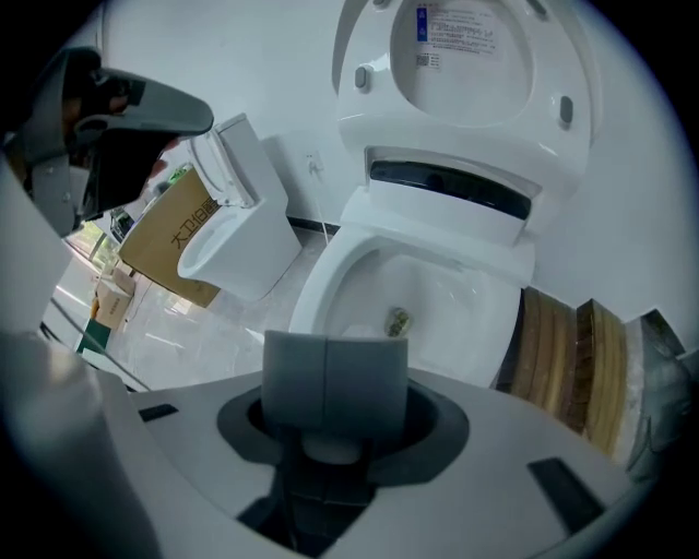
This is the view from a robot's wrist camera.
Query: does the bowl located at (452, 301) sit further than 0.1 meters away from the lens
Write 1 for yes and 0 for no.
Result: 1
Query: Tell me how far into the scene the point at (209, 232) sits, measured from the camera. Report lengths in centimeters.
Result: 69.1
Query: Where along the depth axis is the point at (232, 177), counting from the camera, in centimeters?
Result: 45.1
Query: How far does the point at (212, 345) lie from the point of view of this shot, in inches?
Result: 30.5
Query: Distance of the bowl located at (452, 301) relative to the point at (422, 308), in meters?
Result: 0.095
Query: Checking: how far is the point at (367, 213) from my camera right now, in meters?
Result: 0.333
